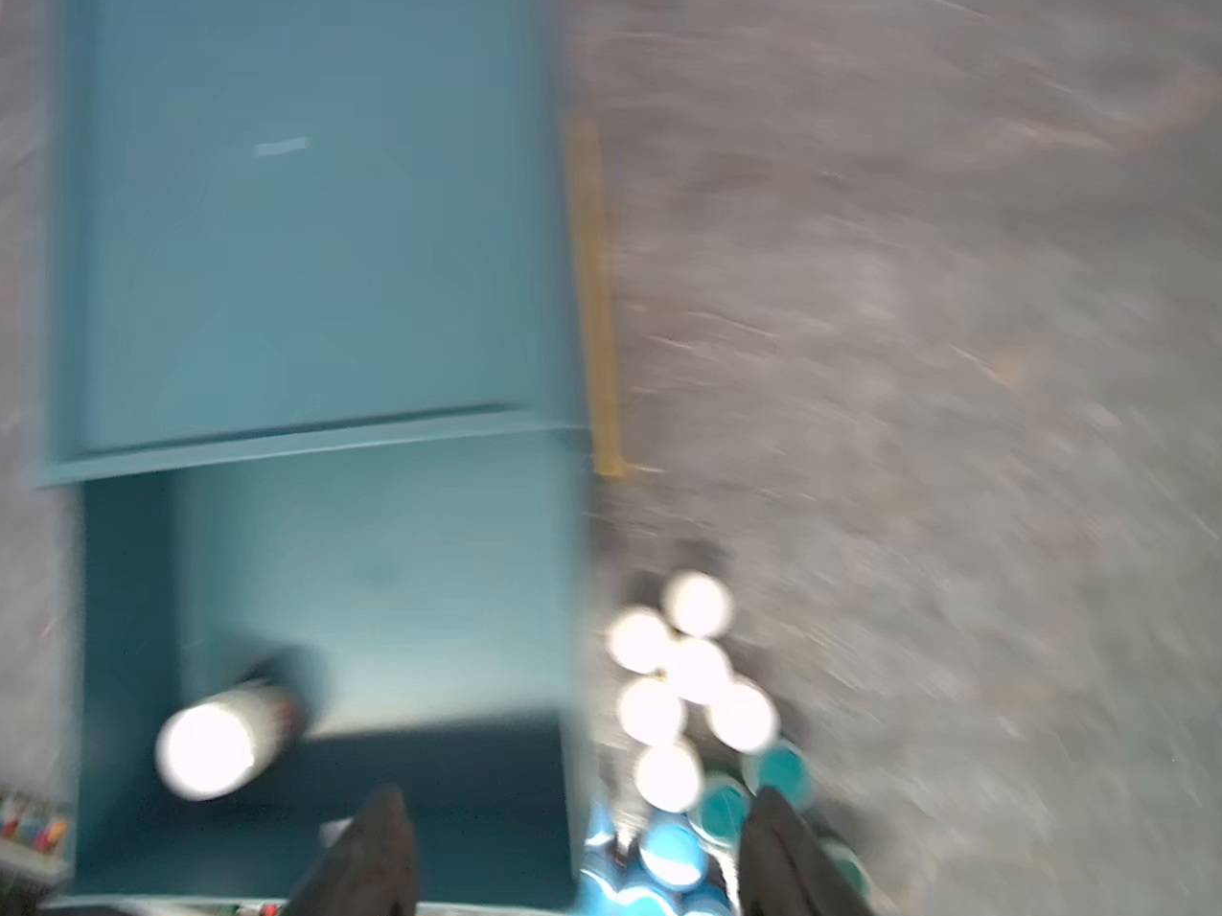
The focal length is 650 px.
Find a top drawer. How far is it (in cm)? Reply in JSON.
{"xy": [312, 244], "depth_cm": 21.6}
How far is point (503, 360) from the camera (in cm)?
20.2
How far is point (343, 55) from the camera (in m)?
0.222
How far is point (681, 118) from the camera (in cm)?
44.3
